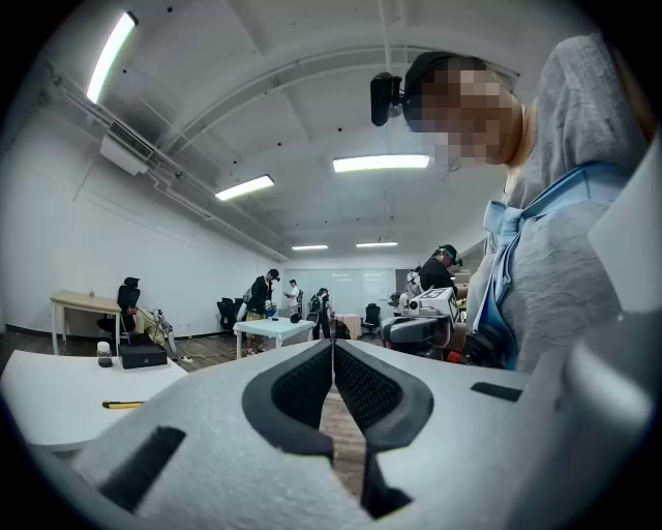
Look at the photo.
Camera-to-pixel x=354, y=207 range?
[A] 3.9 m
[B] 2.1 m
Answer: [A]
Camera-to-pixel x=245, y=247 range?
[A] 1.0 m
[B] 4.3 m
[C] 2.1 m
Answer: [B]
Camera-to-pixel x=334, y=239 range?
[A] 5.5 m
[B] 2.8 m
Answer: [A]
